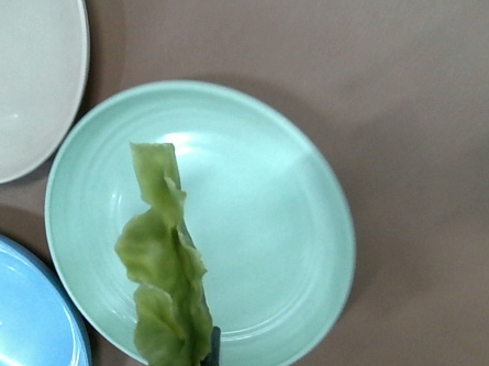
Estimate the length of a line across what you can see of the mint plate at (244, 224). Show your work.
Physical span ≈ 19.1 cm
Edge pixels: (45, 205), (355, 246)
Span in the image = √((355 − 45)² + (246 − 205)²) = 313 px
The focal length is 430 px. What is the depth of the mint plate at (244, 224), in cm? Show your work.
Distance from the camera = focal length × physical span / span in the image = 430 × 19.1 / 313 = 26.2 cm
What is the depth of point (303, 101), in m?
0.24
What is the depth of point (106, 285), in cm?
28.4
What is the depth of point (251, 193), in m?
0.25
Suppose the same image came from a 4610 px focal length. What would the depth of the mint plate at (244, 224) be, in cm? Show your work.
Distance from the camera = focal length × physical span / span in the image = 4610 × 19.1 / 313 = 281.3 cm
